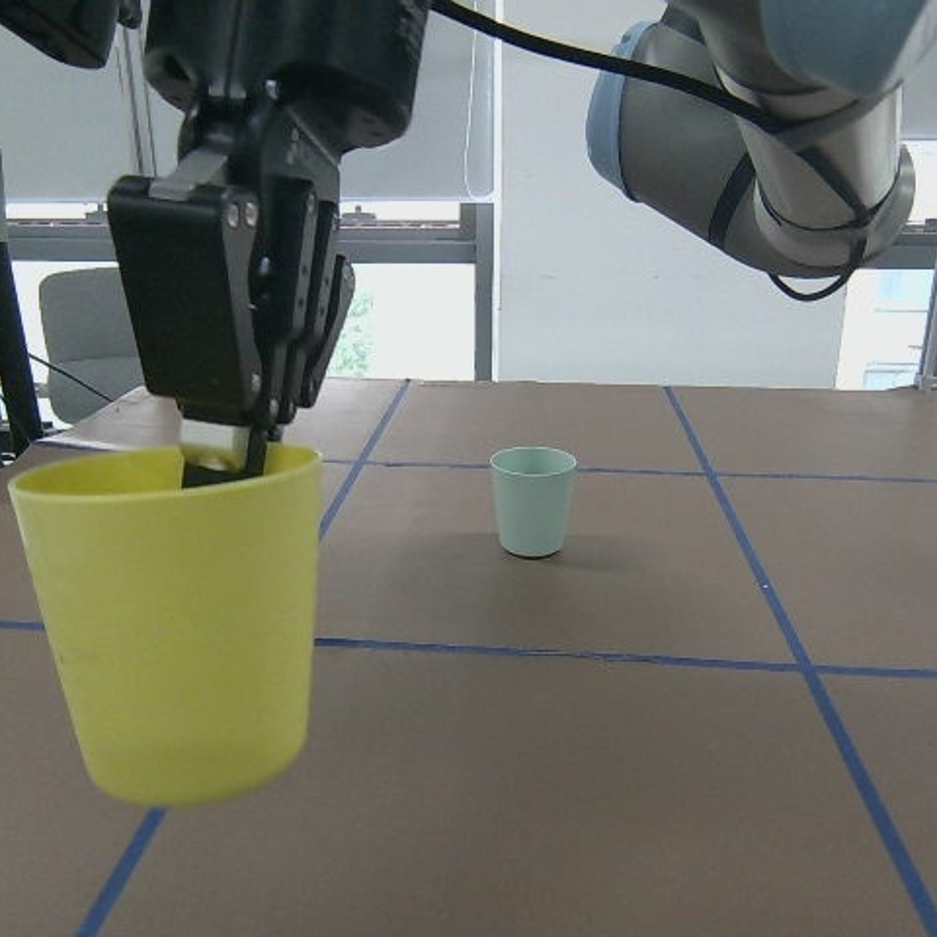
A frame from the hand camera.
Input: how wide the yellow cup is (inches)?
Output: The width of the yellow cup is 3.0 in.
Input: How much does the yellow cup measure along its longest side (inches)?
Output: Taking its longest dimension, the yellow cup measures about 4.3 in.
